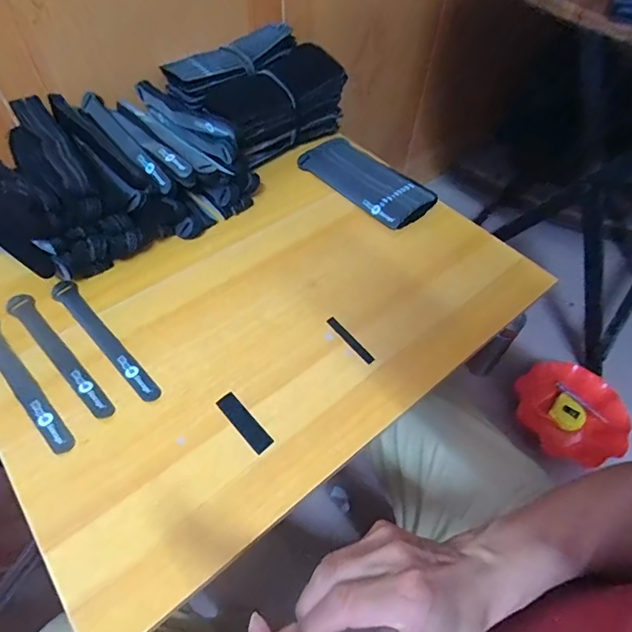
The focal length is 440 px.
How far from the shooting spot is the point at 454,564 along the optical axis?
295 millimetres

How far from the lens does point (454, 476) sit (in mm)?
483

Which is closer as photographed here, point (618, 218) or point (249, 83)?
point (249, 83)

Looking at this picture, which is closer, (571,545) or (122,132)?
(571,545)

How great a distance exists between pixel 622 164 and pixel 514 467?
0.96 meters

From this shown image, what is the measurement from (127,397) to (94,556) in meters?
0.14

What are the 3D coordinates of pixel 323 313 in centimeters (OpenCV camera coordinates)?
(0.9, -0.3, 50.5)

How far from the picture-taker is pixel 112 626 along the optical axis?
0.32m

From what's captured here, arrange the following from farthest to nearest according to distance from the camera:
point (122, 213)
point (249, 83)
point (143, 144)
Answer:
1. point (249, 83)
2. point (143, 144)
3. point (122, 213)

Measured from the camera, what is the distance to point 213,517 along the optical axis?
0.37m

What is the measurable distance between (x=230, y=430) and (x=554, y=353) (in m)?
0.96

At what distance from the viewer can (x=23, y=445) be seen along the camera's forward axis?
0.40 metres

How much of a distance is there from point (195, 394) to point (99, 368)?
0.352ft

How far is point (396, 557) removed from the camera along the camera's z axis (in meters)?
0.28

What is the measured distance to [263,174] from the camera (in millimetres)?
641

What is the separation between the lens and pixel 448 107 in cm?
111.5

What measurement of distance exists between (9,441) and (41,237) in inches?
8.39

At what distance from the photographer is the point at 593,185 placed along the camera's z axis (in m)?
1.19

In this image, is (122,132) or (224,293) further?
(122,132)

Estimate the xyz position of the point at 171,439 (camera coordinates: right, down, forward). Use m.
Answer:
(-0.135, 0.116, 0.414)

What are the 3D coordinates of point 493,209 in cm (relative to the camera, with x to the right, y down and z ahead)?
(57.6, -34.5, 142.9)

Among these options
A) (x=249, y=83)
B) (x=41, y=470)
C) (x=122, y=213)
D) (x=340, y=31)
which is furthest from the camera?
(x=340, y=31)

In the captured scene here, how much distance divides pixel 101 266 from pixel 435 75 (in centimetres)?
88.9
